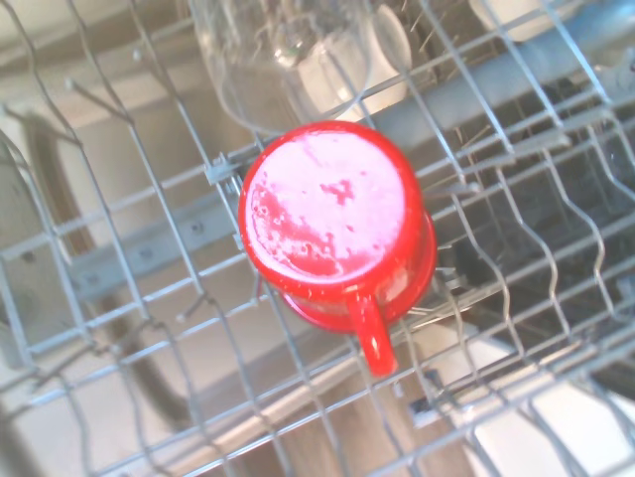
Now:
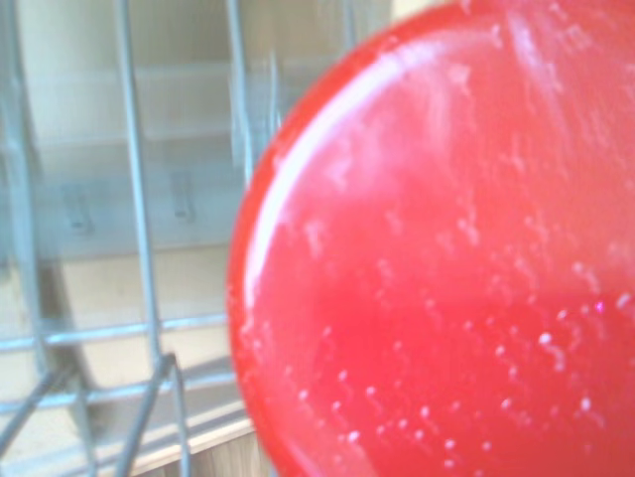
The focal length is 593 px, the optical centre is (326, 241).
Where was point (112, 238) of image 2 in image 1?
[162, 253]
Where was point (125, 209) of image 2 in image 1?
[165, 235]
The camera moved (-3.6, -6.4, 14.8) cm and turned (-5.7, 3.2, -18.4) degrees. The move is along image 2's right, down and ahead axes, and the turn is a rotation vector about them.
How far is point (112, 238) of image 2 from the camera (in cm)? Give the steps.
Match in image 1: (162, 253)
Lens distortion: small
With the camera's turn undone = (162, 253) rotated by (5.7, -3.2, 18.4) degrees = (139, 135)
Shift in y = 135 - 238 = -103 px
Pixels from centre = 135 - 241 = -106 px
Depth = (focal length · move down - pixels from centre · move ahead) / shift = (593 · (-6.4) - (-106) · 14.8) / (-103) = (-3795.2 - (-1568.8)) / (-103) = -2226.4 / (-103) = 21.6 cm
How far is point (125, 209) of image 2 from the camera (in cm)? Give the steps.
Match in image 1: (165, 235)
Lens distortion: small
With the camera's turn undone = (165, 235) rotated by (5.7, -3.2, 18.4) degrees = (148, 119)
Shift in y = 119 - 209 = -90 px
Pixels from centre = 119 - 241 = -122 px
Depth = (focal length · move down - pixels from centre · move ahead) / shift = (593 · (-6.4) - (-122) · 14.8) / (-90) = (-3795.2 - (-1805.6)) / (-90) = -1989.6 / (-90) = 22.1 cm
